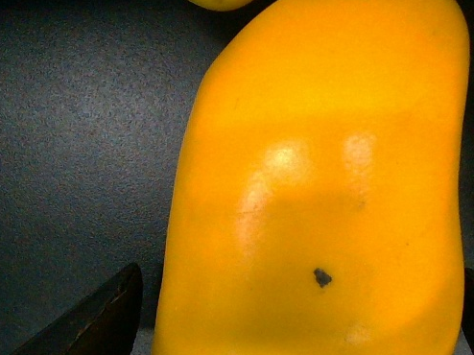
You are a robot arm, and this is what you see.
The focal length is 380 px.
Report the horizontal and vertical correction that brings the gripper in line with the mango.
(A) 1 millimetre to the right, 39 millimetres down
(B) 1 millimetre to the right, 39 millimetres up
(B) 1 millimetre to the right, 39 millimetres up

